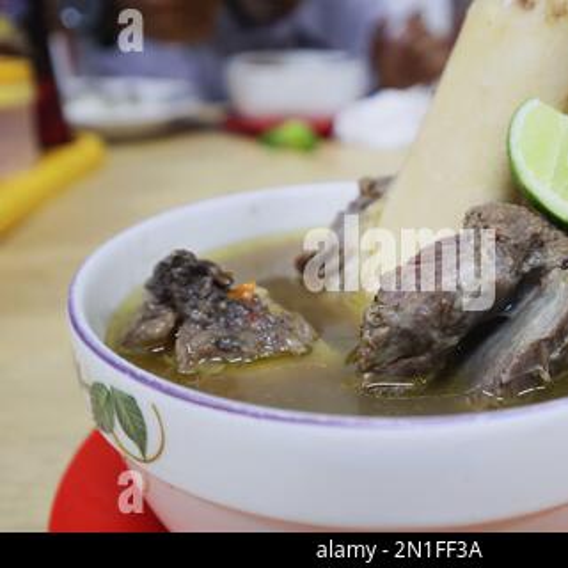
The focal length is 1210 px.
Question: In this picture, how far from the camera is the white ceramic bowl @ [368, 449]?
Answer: approximately 10.4 inches

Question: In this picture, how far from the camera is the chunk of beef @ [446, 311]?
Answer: approximately 12.0 inches

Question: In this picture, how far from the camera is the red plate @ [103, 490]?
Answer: approximately 13.1 inches

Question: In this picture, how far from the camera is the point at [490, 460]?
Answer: approximately 10.6 inches

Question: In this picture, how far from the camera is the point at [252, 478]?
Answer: approximately 10.8 inches

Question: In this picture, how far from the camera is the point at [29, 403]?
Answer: approximately 17.0 inches

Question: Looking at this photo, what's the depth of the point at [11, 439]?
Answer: approximately 15.9 inches

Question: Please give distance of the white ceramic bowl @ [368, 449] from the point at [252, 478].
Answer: approximately 1.1 inches

